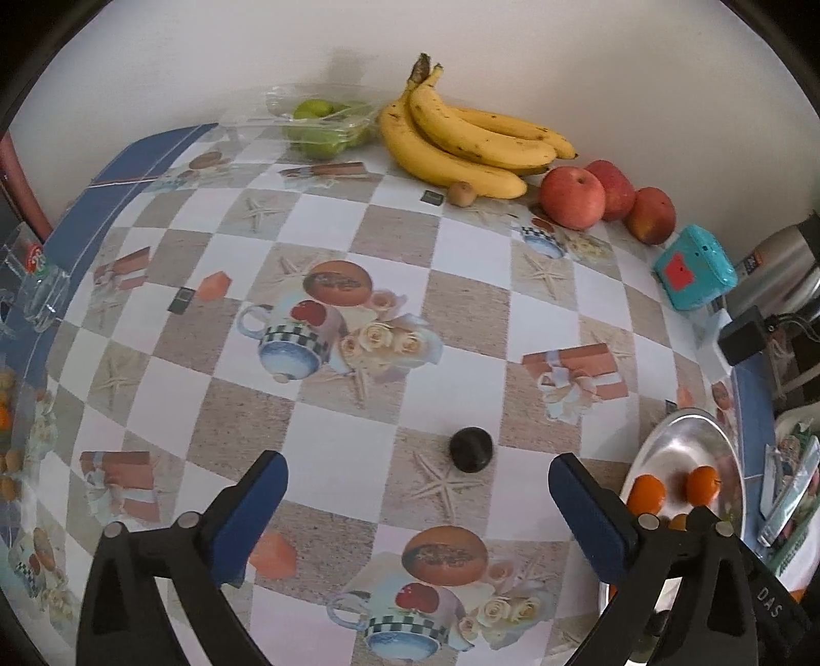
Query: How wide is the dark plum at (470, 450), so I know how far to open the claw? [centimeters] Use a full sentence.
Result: To grasp the dark plum at (470, 450), the gripper must open about 2.7 cm.
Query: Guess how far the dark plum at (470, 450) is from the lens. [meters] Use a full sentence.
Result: Looking through the camera, the dark plum at (470, 450) is about 0.172 m away.
